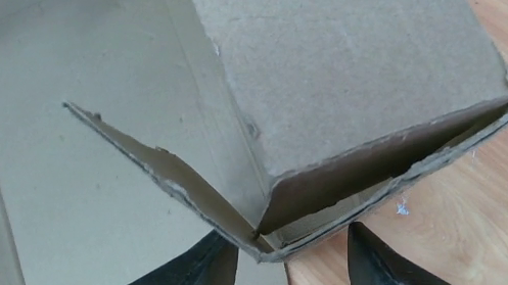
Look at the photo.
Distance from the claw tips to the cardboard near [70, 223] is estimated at 203 millimetres.
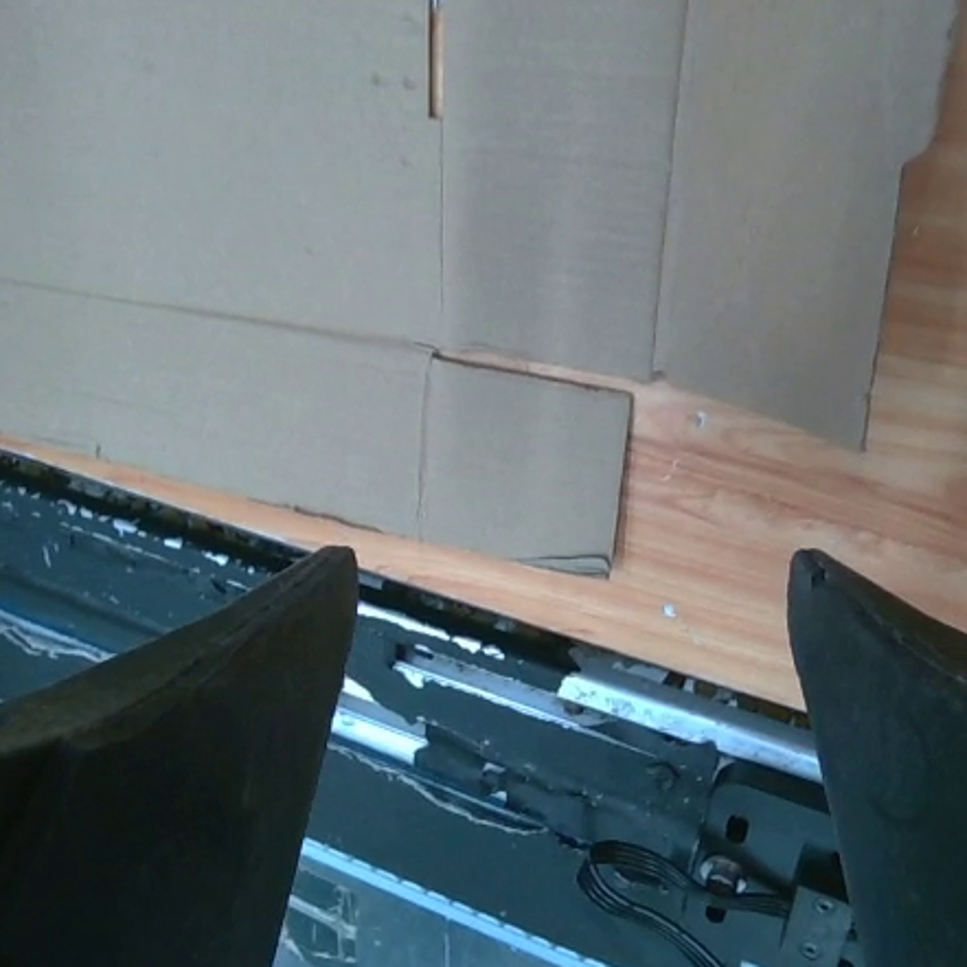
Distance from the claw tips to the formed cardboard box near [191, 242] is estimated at 175 millimetres.
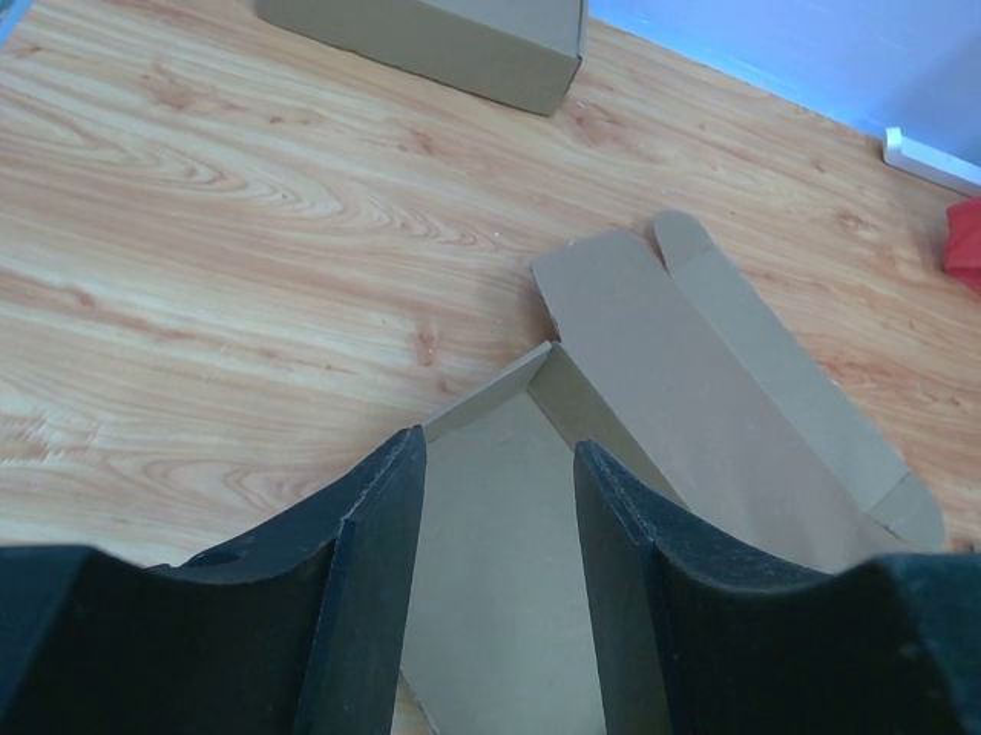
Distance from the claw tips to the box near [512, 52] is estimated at 437 millimetres.
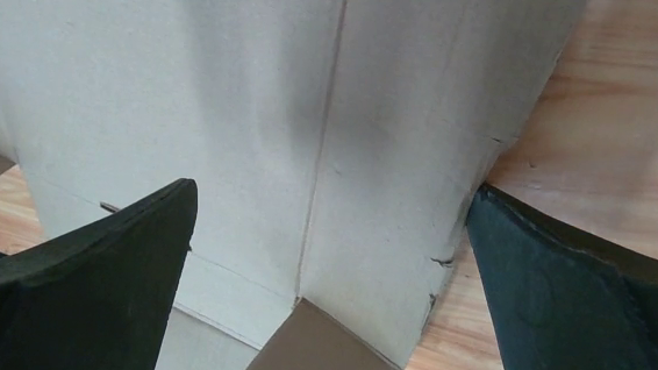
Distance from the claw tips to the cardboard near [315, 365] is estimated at 92 millimetres.
